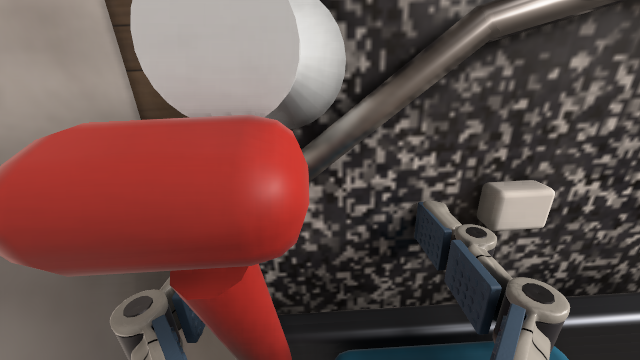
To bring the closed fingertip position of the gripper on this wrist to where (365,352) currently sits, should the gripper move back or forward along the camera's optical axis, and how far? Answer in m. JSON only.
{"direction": "back", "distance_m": 0.038}

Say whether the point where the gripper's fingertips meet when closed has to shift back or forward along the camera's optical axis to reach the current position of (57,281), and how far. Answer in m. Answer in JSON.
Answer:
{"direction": "forward", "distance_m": 0.516}

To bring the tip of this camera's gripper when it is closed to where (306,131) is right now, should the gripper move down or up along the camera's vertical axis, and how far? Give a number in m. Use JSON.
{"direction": "up", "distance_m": 0.048}

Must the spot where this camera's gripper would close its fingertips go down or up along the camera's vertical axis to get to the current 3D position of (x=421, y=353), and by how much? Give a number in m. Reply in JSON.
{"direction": "down", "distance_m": 0.040}

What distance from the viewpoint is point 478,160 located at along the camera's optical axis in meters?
0.13

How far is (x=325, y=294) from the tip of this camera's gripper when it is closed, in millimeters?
50

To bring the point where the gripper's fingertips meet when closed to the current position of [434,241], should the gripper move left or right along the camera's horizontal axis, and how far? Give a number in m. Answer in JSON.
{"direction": "right", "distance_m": 0.048}

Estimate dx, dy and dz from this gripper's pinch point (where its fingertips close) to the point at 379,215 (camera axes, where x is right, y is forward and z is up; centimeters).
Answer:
(2.7, 0.2, 0.6)

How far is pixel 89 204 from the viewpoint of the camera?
28 millimetres

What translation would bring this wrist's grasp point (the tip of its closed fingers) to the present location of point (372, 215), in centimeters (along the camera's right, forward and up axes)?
(2.3, 0.2, 0.6)

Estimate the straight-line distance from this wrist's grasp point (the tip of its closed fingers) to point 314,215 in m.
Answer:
0.01

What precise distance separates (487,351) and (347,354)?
5.2 cm

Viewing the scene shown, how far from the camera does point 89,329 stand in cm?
73.6

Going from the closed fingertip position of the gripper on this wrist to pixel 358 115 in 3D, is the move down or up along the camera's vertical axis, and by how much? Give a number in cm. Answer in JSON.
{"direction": "up", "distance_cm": 5.2}

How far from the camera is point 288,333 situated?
12.6 cm

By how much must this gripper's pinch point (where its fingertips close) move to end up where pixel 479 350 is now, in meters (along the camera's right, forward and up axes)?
(0.055, -0.040, -0.039)

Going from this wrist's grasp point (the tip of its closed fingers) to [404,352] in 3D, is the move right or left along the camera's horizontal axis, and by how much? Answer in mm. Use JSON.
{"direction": "right", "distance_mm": 27}

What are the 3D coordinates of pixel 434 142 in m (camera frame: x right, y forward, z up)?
(0.055, 0.125, 0.018)
